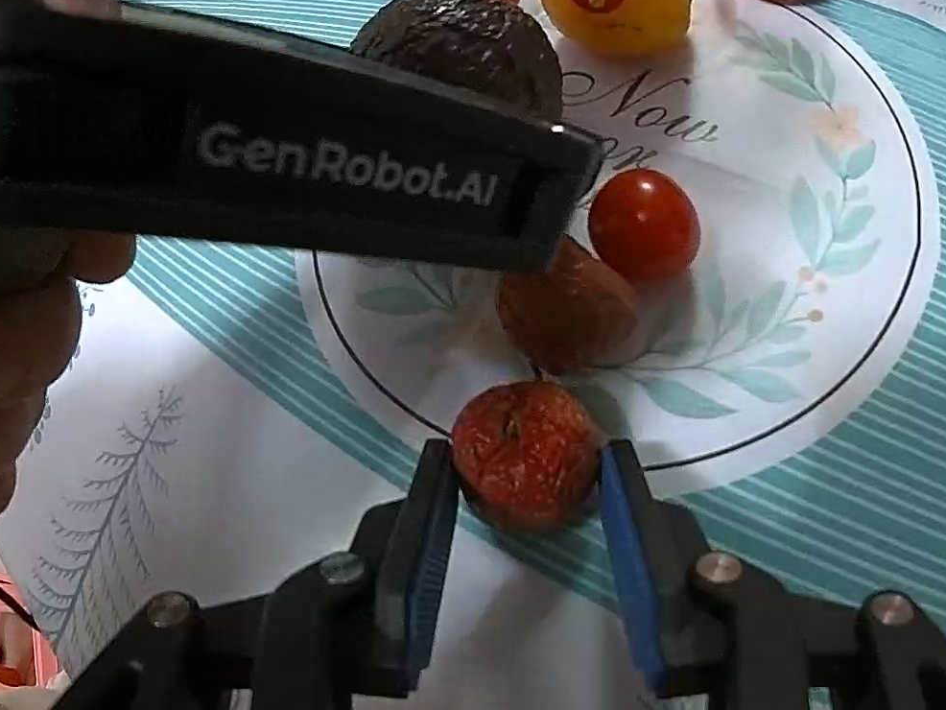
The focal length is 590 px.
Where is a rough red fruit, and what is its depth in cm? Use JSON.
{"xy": [522, 441], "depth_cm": 11.7}
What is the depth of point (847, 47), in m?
0.17
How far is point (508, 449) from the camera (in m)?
0.12
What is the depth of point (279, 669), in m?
0.06
